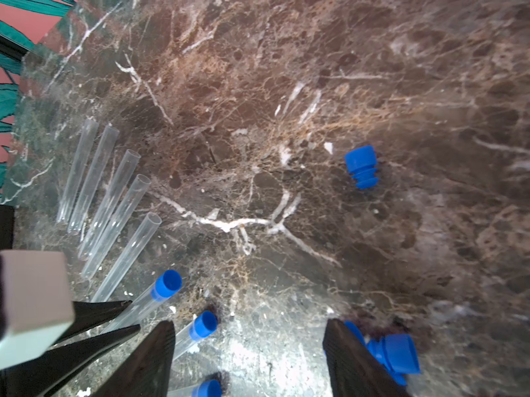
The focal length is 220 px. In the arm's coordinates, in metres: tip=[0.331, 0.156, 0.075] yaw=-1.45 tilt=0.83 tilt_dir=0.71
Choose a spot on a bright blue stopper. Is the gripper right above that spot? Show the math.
Bright blue stopper: at (360, 159)
Going straight down, the gripper lands at: (295, 303)
Gap right in the image ≈ 0.047 m
Gap up in the image ≈ 0.078 m
Image right, in the arm's axes = (cos(yaw), sin(yaw)) = (cos(-1.45), sin(-1.45)) = (0.121, -0.993)
Image up, in the arm's axes = (-sin(yaw), cos(yaw)) = (0.993, 0.121)
Move = gap right * image right + gap up * image up = 0.047 * (0.121, -0.993) + 0.078 * (0.993, 0.121) = (0.083, -0.037) m
New position = tip + move = (0.331, 0.156) + (0.083, -0.037) = (0.414, 0.119) m
Distance to move = sqrt(0.083^2 + (-0.037)^2) = 0.091 m
Lined up (within 0.02 m)? 0.091 >= 0.02, so no
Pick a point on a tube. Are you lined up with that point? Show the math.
Tube: at (110, 134)
Going straight down, the gripper lands at: (295, 303)
Gap right in the image ≈ -0.230 m
Gap up in the image ≈ 0.167 m
Image right, in the arm's axes = (cos(yaw), sin(yaw)) = (cos(-1.45), sin(-1.45)) = (0.121, -0.993)
Image up, in the arm's axes = (-sin(yaw), cos(yaw)) = (0.993, 0.121)
Move = gap right * image right + gap up * image up = -0.230 * (0.121, -0.993) + 0.167 * (0.993, 0.121) = (0.138, 0.249) m
New position = tip + move = (0.331, 0.156) + (0.138, 0.249) = (0.469, 0.405) m
Distance to move = sqrt(0.138^2 + 0.249^2) = 0.285 m
Lined up (within 0.02 m)? 0.285 >= 0.02, so no
